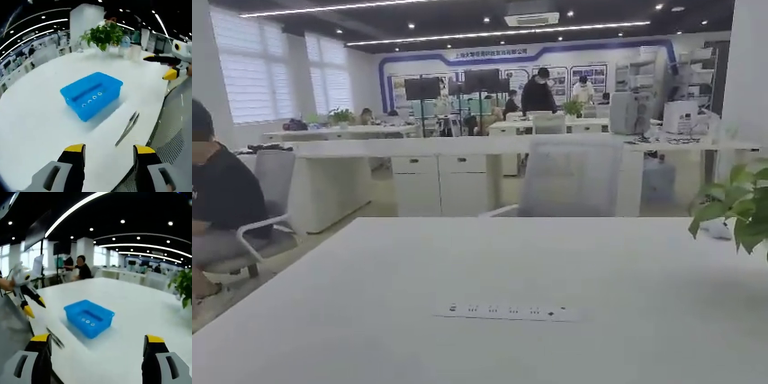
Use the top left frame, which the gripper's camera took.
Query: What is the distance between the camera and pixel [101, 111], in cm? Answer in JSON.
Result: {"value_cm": 24.2}
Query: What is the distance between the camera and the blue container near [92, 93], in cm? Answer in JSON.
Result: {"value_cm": 30.1}
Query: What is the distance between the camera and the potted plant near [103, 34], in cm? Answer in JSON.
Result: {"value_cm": 53.5}
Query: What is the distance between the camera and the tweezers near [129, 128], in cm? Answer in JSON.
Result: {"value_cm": 19.0}
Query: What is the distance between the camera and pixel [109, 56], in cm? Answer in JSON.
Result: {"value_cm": 71.9}
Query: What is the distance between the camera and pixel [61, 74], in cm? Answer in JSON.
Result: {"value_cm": 46.9}
